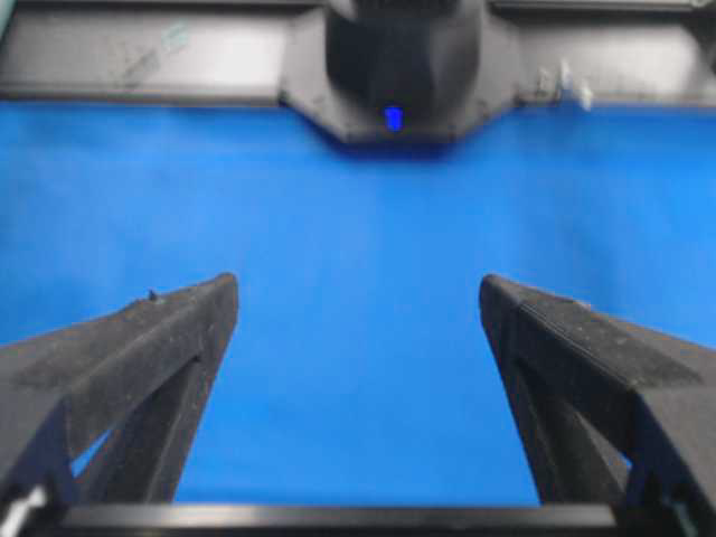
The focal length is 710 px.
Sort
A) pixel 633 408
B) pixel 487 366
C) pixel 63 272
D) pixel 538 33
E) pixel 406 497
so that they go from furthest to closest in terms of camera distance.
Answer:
pixel 538 33
pixel 63 272
pixel 487 366
pixel 406 497
pixel 633 408

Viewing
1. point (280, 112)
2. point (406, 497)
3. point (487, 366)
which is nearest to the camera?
point (406, 497)

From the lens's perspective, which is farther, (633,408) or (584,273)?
(584,273)

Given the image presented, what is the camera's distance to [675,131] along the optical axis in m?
0.55

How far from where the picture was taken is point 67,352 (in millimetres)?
107

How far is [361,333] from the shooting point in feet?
1.50

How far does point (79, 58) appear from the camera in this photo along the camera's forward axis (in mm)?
645

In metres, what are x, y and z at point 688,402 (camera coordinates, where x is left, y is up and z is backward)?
(-0.044, -0.018, -0.090)

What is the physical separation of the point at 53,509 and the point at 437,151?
0.49 m

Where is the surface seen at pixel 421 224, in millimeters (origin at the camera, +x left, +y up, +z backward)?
(-54, 28, -509)

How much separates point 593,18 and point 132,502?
671mm

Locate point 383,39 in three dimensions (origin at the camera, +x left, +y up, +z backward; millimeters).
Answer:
(-27, 160, -510)

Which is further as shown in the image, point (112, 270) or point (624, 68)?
point (624, 68)

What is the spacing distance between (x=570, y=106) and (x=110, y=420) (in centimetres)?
51.9

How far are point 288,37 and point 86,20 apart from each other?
0.22m

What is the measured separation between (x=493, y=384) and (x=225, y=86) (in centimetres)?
32.7

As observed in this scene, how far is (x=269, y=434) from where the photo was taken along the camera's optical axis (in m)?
0.42

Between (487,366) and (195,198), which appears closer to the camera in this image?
(487,366)

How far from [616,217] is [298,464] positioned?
0.942ft

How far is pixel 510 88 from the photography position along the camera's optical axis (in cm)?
56.2

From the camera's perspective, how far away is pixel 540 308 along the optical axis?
131mm

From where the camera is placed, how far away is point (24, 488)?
0.09m

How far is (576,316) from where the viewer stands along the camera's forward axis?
0.413 ft
